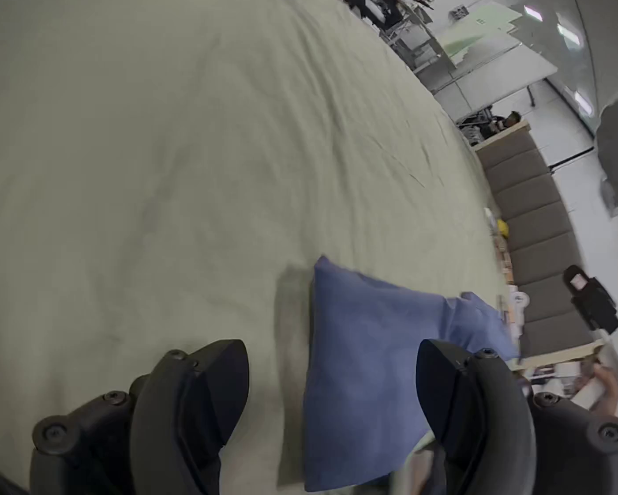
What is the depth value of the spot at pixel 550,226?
Approximately 72.8 cm.
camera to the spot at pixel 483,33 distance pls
Close to 197.3 cm.
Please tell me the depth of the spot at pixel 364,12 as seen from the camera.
That's 230.6 cm.
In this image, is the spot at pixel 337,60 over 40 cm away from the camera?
No.
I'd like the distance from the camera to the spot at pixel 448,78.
The depth is 262.3 cm.
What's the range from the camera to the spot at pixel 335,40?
About 32.0 cm.
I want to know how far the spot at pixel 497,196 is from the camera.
The spot at pixel 497,196 sits about 97.4 cm away.
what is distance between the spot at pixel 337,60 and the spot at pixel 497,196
That's roughly 112.3 cm.
